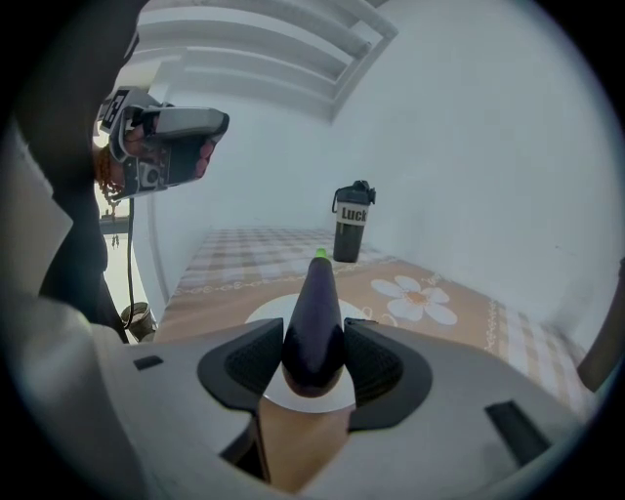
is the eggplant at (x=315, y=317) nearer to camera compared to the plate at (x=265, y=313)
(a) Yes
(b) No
a
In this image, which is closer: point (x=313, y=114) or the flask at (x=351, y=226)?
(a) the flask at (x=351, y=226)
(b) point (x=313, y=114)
a
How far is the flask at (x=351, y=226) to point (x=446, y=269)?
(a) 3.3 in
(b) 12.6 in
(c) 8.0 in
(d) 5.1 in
b
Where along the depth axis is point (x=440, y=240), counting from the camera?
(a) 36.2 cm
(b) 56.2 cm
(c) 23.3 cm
a
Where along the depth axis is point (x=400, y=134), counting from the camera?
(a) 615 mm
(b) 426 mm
b
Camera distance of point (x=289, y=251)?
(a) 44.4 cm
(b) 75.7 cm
a
